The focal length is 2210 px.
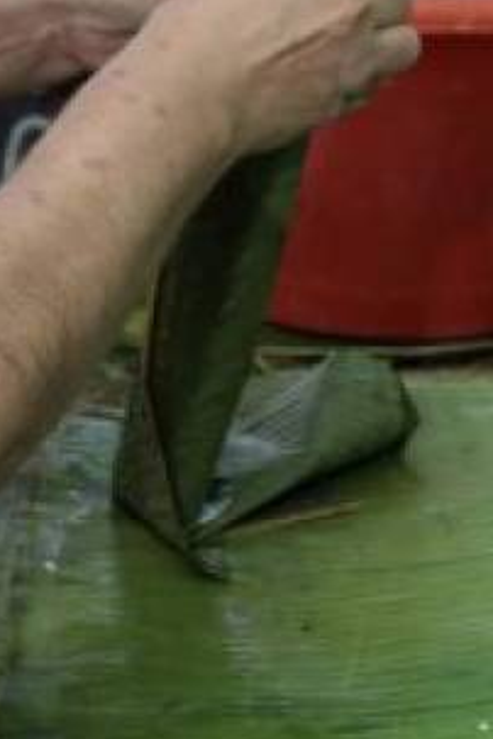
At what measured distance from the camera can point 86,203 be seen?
1305 millimetres

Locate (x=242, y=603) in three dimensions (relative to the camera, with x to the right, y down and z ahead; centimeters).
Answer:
(0, 17, 164)

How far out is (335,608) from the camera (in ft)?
5.36

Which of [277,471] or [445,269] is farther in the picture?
[445,269]

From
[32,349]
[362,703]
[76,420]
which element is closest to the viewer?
[32,349]

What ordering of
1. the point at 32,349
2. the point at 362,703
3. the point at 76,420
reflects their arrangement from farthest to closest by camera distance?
the point at 76,420 > the point at 362,703 > the point at 32,349

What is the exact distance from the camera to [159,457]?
171cm

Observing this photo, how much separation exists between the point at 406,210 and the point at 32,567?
0.56 metres

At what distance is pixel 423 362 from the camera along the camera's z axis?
213cm

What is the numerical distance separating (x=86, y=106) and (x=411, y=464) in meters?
0.58

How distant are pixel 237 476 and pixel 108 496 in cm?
11

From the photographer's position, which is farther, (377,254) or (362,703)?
(377,254)

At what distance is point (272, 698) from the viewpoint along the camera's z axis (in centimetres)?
152

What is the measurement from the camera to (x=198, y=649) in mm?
1584

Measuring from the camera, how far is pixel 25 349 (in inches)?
49.0

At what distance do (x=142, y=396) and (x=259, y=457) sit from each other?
116mm

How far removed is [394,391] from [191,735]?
1.44 feet

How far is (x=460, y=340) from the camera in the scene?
7.02 feet

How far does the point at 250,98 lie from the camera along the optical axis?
1471mm

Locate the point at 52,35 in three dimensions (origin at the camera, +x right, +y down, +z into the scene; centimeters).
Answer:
(-17, -29, 189)

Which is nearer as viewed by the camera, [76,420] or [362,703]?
[362,703]

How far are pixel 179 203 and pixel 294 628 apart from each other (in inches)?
15.1

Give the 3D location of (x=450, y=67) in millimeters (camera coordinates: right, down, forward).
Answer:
(180, -267, 1938)
